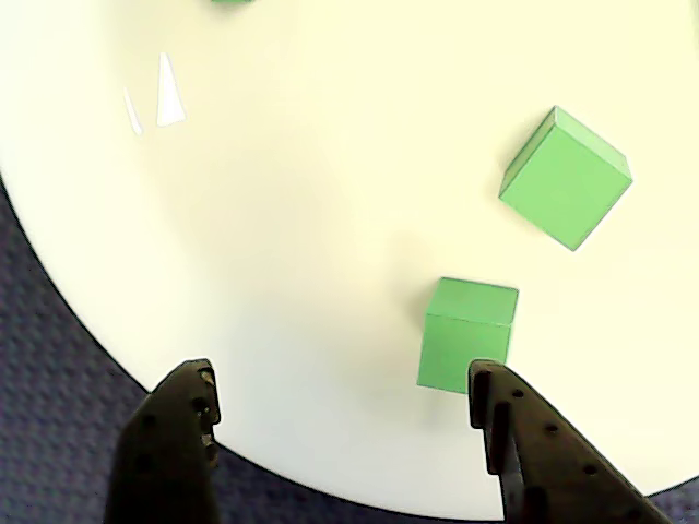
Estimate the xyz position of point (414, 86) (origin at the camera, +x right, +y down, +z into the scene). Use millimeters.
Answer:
(6, -46, 155)

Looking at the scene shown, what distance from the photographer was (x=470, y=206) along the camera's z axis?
163mm

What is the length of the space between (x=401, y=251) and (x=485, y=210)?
2.8 cm

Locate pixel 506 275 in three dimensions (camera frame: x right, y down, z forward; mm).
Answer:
(32, 5, 167)

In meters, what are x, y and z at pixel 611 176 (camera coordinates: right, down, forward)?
(0.049, -0.019, 0.127)

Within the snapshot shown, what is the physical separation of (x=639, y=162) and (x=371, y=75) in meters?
0.07

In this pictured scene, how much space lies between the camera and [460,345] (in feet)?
0.50

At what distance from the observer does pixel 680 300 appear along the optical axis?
15.3cm

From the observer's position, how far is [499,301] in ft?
0.52

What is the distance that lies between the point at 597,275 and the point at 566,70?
5.7cm

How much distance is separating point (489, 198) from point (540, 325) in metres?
0.04

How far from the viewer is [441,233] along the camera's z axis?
0.553 ft

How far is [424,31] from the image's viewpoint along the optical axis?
148 mm

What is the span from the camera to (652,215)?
0.15m

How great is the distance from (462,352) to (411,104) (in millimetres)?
67

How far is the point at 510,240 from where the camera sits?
0.535 ft

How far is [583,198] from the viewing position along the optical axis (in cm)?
13.1
